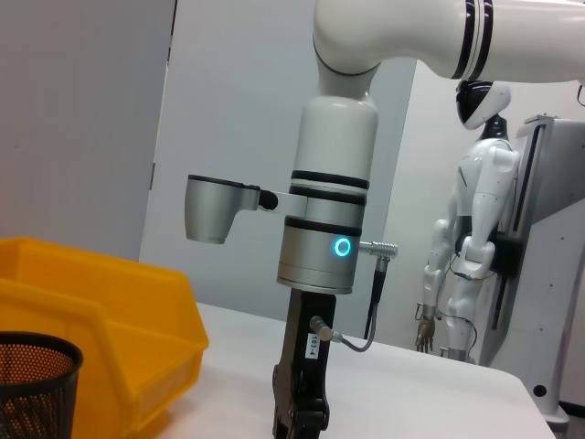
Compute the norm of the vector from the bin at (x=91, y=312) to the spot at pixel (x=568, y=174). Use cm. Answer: roughly 183.1 centimetres
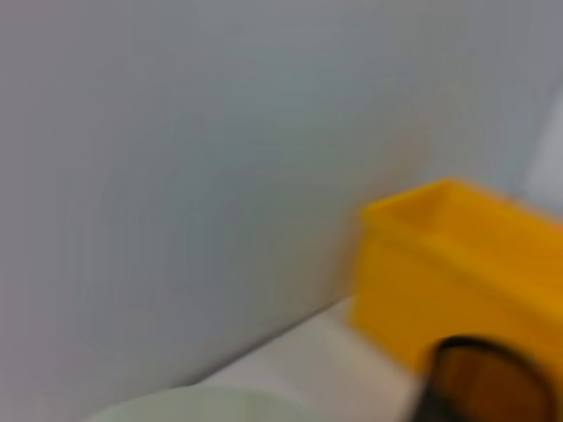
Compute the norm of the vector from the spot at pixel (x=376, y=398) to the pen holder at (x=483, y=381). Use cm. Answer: roughly 10.0 centimetres
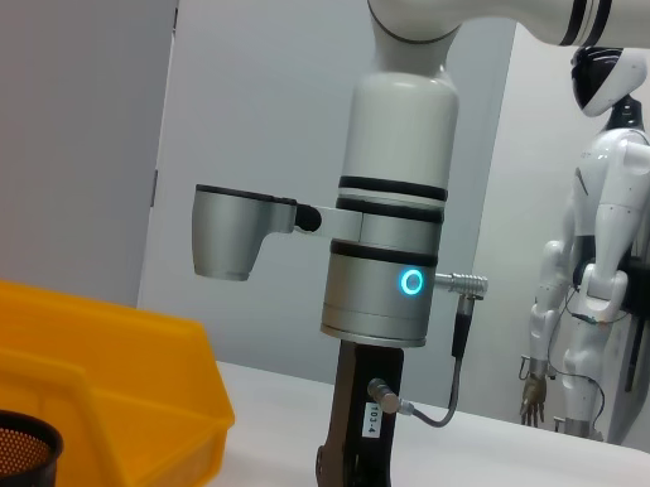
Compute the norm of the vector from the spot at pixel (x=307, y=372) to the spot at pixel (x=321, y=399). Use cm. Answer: roughly 15.1 centimetres
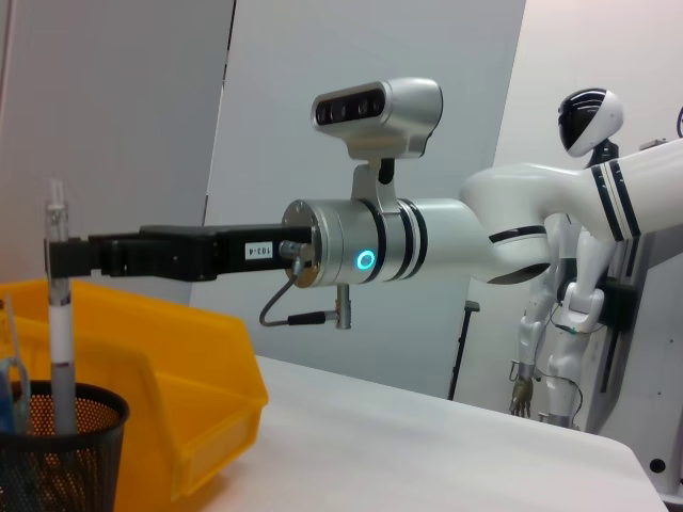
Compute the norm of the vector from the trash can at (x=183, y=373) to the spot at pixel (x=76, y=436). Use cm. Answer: roughly 23.4 centimetres
